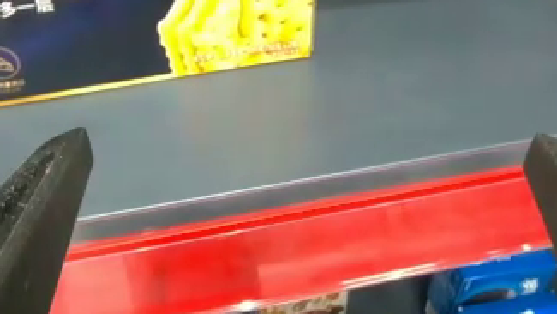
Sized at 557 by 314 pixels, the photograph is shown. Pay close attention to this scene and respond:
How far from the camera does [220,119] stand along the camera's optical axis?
23.4 centimetres

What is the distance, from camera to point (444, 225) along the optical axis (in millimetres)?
221

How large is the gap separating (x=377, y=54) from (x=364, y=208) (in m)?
0.09

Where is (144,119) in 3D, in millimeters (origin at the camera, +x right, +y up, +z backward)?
(-55, 15, -234)

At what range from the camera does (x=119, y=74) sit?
0.25 meters

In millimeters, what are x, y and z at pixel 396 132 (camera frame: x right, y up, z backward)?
(47, 9, -226)

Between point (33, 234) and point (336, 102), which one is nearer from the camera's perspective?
point (33, 234)

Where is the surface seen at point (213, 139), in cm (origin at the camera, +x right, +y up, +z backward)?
(-2.6, 0.6, -22.5)

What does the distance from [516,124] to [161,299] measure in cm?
15.4

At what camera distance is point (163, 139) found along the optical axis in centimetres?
22.6

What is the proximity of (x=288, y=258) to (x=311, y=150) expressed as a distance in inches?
1.68

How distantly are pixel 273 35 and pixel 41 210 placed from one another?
0.576 feet

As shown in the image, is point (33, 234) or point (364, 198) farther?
point (364, 198)

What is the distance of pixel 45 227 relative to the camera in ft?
0.32

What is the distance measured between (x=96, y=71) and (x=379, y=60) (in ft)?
0.41

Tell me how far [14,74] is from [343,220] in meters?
0.15

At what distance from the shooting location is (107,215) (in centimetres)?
19.8

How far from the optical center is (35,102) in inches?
9.59

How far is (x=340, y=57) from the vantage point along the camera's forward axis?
263 mm

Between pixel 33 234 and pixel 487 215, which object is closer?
pixel 33 234

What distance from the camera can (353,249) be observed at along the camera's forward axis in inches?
8.46
